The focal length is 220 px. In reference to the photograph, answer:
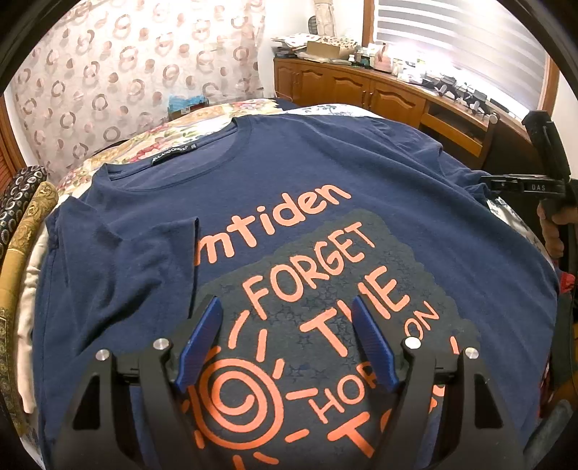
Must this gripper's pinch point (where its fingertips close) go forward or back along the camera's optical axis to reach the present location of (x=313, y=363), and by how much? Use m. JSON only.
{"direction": "back", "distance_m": 0.028}

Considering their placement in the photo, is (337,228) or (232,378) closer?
(232,378)

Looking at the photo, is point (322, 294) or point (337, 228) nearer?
point (322, 294)

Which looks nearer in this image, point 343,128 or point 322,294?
point 322,294

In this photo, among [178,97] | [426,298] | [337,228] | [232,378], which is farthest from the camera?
[178,97]

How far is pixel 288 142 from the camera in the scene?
238 millimetres

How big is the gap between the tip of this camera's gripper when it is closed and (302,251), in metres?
0.034

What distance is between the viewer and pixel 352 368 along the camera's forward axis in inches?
3.91

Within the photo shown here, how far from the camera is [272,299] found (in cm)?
12.5

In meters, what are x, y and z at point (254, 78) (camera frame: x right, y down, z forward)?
(-0.300, -1.493, 1.637)

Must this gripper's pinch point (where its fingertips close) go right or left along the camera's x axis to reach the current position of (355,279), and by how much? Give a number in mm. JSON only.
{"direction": "right", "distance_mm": 43}

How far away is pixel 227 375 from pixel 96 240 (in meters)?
0.135

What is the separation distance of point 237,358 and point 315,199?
0.132m

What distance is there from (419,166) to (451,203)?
5.8cm

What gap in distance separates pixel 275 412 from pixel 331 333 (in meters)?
0.053

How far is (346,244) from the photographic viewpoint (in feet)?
0.494

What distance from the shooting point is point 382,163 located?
205mm

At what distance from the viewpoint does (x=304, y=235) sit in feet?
0.508

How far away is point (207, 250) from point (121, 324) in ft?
0.263

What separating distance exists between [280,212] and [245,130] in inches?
6.31

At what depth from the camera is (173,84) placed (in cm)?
131.7

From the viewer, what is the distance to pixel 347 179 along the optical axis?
0.197 m

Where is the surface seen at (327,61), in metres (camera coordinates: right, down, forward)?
(0.300, -1.313, 1.223)

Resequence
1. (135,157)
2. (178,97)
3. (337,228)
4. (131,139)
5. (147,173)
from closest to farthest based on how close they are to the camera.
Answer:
1. (337,228)
2. (147,173)
3. (135,157)
4. (131,139)
5. (178,97)

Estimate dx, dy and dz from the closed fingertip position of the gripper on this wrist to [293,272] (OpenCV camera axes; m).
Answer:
(0.004, -0.015, 0.006)

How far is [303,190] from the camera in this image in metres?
0.186

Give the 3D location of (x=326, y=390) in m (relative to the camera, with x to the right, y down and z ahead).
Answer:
(0.020, 0.076, 0.093)
